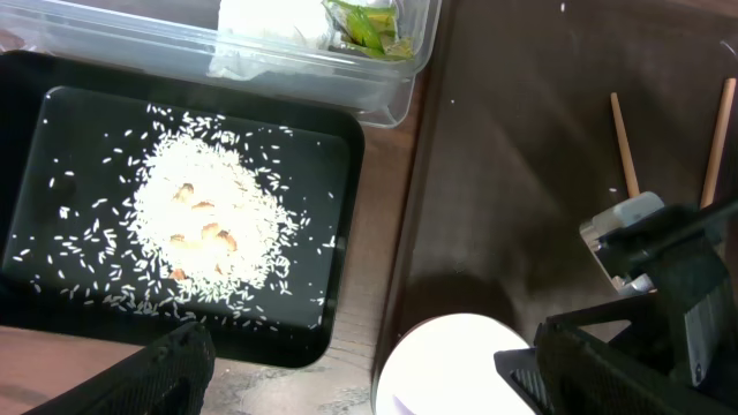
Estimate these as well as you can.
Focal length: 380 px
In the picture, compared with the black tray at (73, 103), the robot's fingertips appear lower.
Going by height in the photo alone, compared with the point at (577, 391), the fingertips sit higher.
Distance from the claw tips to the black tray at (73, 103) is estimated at 338 millimetres.
